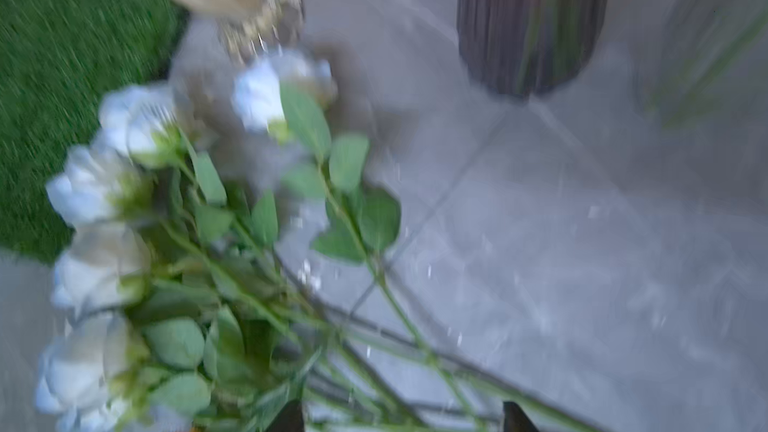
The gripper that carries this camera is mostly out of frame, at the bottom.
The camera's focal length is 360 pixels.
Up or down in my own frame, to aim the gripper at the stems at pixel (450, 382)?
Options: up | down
down
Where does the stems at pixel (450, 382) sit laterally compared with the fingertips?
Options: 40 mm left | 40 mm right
40 mm right
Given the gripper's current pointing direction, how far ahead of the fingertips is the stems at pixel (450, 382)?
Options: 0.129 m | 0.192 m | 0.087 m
0.129 m
